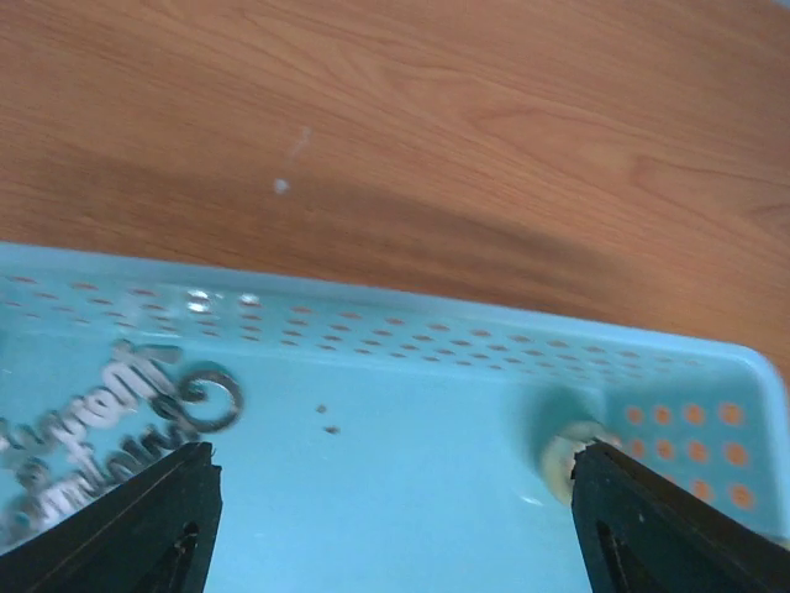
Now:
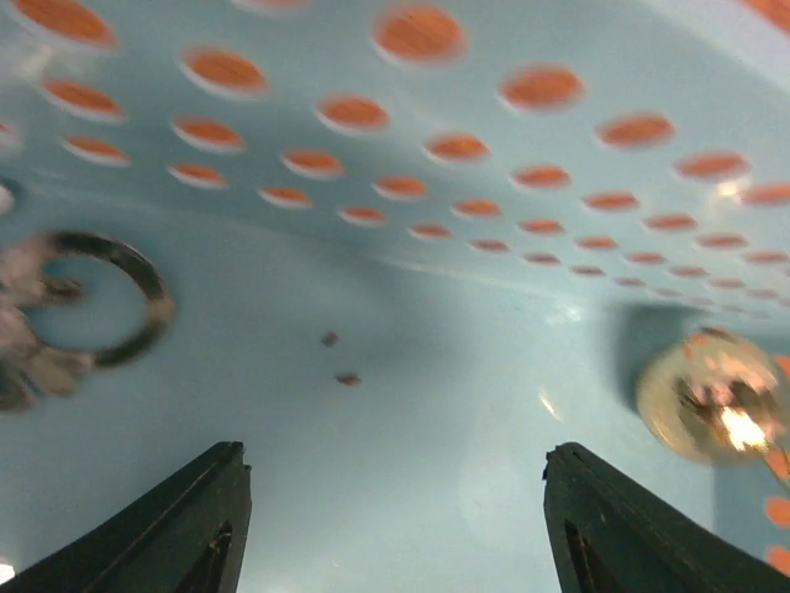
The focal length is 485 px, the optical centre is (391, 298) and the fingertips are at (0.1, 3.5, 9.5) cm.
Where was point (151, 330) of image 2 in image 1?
[235, 412]
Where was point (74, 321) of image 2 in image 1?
[199, 410]
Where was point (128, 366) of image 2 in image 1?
[223, 430]
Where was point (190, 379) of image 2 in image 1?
[251, 435]
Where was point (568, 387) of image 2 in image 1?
[485, 446]
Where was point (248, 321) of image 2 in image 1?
[279, 403]
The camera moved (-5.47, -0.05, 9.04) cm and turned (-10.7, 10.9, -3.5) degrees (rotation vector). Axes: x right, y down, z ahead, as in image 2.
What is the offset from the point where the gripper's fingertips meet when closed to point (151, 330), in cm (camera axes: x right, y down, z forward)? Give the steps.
Match in image 1: (235, 412)
Lens distortion: small
Corrected for the turn = (235, 412) rotated by (10.7, -10.9, 3.5) degrees = (126, 312)
Parallax in x = 126 − 151 = -25 px
Pixels from centre = 126 − 391 = -265 px
Depth = (focal length × move right − pixels from centre × move ahead) ÷ parallax = (485 × (-5.47) − (-265) × 9.04) ÷ (-25) = (-2652.95 − (-2395.6)) ÷ (-25) = -257.35 ÷ (-25) = 10.3 cm
Right of the camera = (x − centre x) × depth ÷ focal length = (151 − 391) × 10.3 ÷ 485 = -5.1 cm
Down from the camera = (y − centre y) × depth ÷ focal length = (330 − 298) × 10.3 ÷ 485 = 0.7 cm
From the fingertips = (right, down, depth) − fingertips = (-5.1, 0.7, 10.3) − (0.1, 3.5, 9.5) = (-5.2, -2.8, 0.8) cm
Between the fingers? no
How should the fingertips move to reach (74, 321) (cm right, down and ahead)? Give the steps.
Match in image 1: (199, 410)
Lens distortion: small, but the shift is too small to rely on once the turn is undone
Depth by eye ≈ 8.7 cm
Right of the camera = (x − centre x) × depth ÷ focal length = (74 − 391) × 8.7 ÷ 485 = -5.7 cm
Down from the camera = (y − centre y) × depth ÷ focal length = (321 − 298) × 8.7 ÷ 485 = 0.4 cm
From the fingertips = (right, down, depth) − fingertips = (-5.7, 0.4, 8.7) − (0.1, 3.5, 9.5) = (-5.8, -3.1, -0.8) cm
Between the fingers? no
